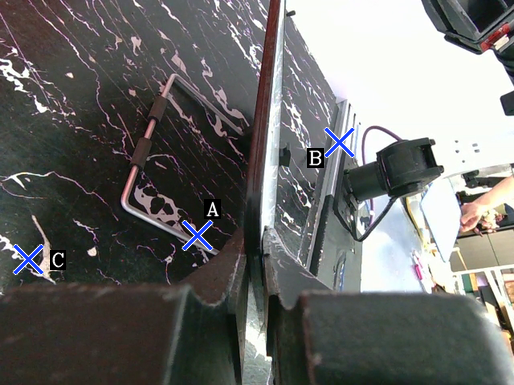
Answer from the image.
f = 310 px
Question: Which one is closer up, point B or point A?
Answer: point A

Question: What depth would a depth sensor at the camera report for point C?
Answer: around 16.7 centimetres

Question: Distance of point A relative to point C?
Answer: around 12.4 centimetres

